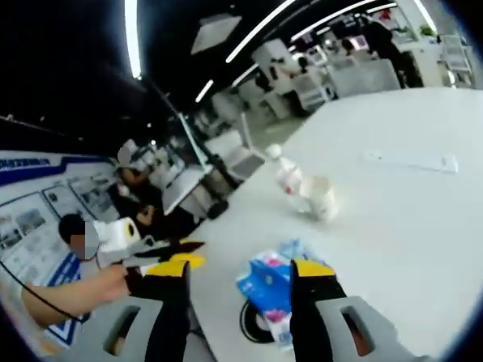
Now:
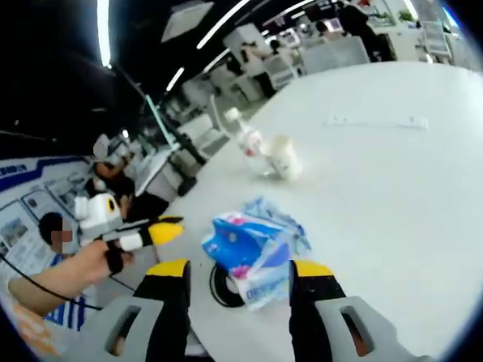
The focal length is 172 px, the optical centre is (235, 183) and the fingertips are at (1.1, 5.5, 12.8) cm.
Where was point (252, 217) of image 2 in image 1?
[287, 259]
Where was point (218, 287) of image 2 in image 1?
[248, 324]
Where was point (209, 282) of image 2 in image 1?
[239, 318]
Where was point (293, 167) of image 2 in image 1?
[331, 209]
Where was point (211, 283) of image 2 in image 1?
[241, 320]
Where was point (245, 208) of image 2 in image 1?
[281, 248]
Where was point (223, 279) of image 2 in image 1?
[254, 317]
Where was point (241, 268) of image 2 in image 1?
[277, 313]
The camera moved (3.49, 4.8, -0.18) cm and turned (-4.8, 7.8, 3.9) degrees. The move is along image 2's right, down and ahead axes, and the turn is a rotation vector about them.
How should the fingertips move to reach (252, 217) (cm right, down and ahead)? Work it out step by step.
Match in image 1: (287, 259)
Lens distortion: too large to triangulate
Depth by eye ≈ 31.3 cm
Right of the camera = (x - centre x) · depth / focal length = (252 - 235) · 31.3 / 172 = 3.1 cm
Down from the camera = (y - centre y) · depth / focal length = (217 - 183) · 31.3 / 172 = 6.2 cm
Offset = (right, down, depth) - fingertips = (3.1, 6.2, 31.3) - (1.1, 5.5, 12.8) = (2.0, 0.7, 18.5) cm
Would the fingertips close on that exact spot? no
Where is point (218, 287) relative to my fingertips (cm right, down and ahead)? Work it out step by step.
Match in image 1: (248, 324)
Lens distortion: too large to triangulate
Depth by eye ≈ 25.8 cm
Right of the camera ≈ -3.0 cm
Down from the camera ≈ 18.1 cm
Offset = (right, down, depth) - fingertips = (-3.0, 18.1, 25.8) - (1.1, 5.5, 12.8) = (-4.1, 12.6, 13.0) cm
Would the fingertips close on that exact spot? no
